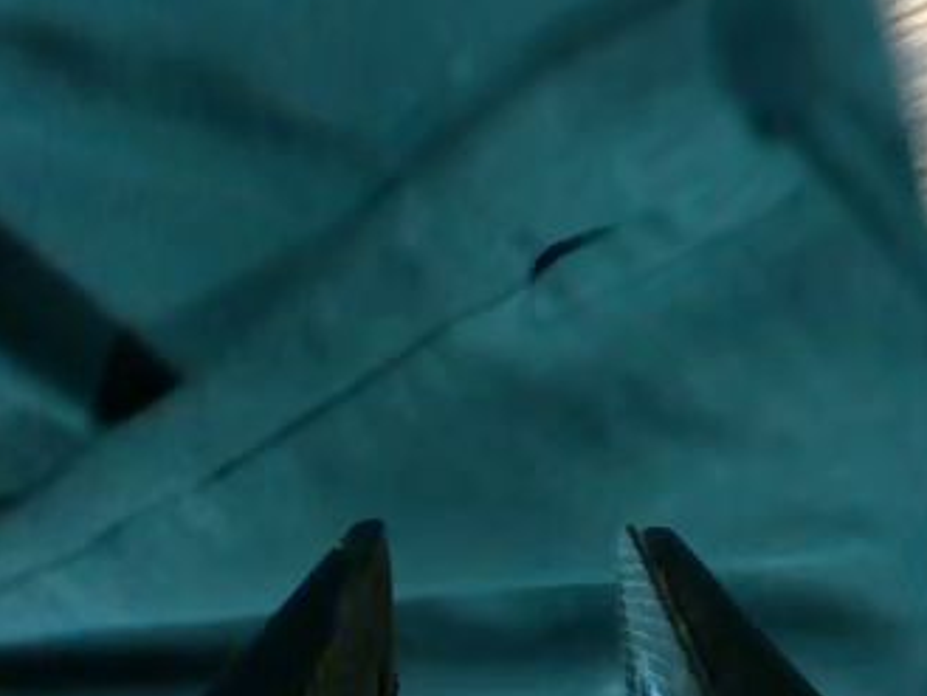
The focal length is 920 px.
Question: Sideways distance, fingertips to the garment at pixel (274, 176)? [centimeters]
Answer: Left by 4 centimeters

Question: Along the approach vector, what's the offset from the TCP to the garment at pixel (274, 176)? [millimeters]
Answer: 76 millimeters

